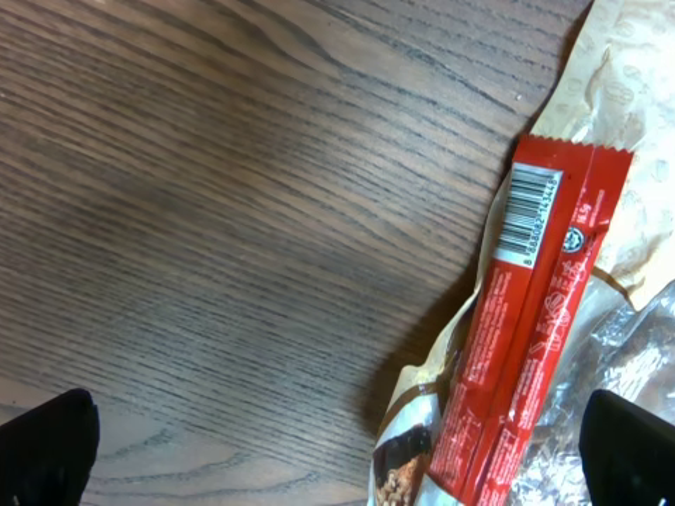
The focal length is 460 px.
| depth of the point at column 204, row 307 | 7 inches |
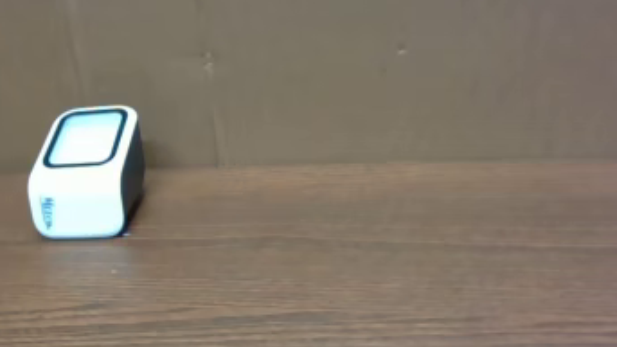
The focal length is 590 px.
| depth of the point at column 616, row 265 | 18 inches |
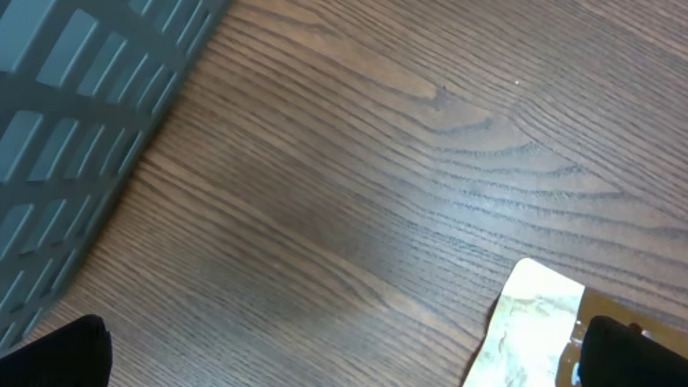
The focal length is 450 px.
| depth of the point at column 272, row 151 | 11 inches |
